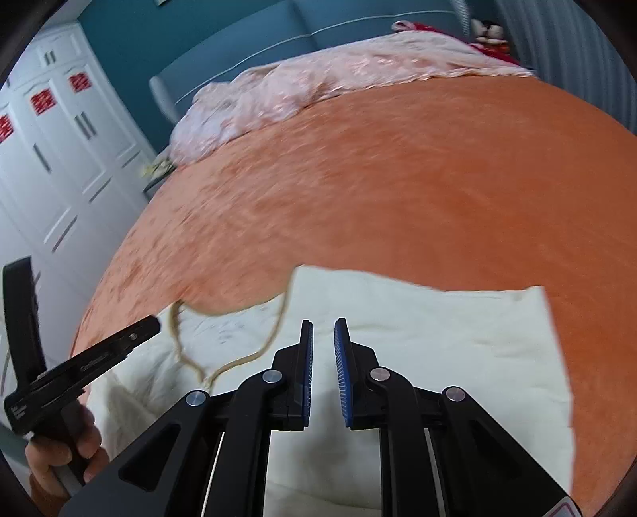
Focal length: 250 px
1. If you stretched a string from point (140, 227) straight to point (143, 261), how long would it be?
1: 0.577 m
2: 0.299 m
2
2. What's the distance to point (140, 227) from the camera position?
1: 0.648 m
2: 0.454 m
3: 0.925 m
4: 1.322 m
1
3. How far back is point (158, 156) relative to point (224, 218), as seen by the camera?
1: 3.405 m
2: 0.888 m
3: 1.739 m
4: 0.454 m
2
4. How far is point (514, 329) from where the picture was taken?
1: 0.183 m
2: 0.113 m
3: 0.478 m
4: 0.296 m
2
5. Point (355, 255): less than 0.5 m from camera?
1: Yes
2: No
1
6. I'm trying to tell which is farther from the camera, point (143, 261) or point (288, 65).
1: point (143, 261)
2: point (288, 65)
2
